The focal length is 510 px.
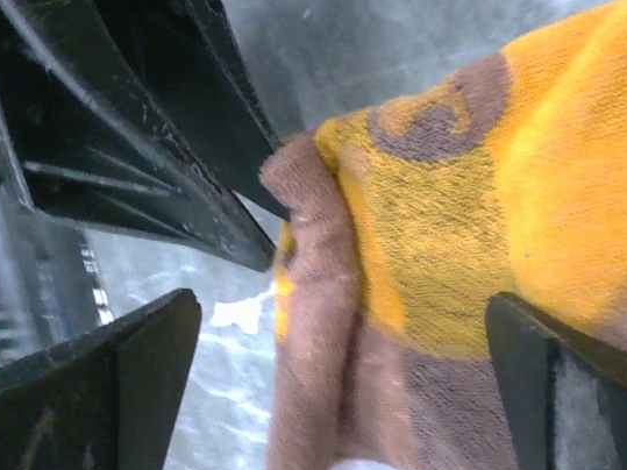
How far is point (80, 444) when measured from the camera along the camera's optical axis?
0.09m

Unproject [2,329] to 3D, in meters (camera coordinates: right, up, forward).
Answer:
(-0.256, -0.079, 0.441)

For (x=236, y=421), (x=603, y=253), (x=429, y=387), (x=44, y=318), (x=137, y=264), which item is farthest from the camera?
(x=44, y=318)

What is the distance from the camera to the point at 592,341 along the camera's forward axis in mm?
95

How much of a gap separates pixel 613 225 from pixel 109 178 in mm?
144

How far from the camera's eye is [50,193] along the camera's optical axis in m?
0.17

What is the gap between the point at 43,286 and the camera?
1.274 ft

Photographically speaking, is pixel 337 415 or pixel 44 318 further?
pixel 44 318

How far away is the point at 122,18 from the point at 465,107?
112 millimetres

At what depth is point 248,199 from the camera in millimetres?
199

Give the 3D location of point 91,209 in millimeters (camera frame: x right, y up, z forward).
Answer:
(-74, 8, 177)

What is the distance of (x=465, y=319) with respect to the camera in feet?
0.48

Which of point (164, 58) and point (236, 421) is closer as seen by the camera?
point (164, 58)

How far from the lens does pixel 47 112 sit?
15.4 centimetres

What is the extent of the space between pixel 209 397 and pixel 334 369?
12.3 centimetres

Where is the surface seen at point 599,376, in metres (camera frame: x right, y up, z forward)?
(0.046, -0.023, 0.077)

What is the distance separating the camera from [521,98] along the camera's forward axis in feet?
0.41

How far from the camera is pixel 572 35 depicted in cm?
11.7

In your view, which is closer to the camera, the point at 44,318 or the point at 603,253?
the point at 603,253

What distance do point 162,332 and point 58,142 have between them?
76mm

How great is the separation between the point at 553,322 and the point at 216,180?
0.342 feet

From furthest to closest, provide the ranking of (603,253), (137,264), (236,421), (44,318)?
(44,318)
(137,264)
(236,421)
(603,253)

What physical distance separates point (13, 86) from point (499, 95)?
0.13 meters
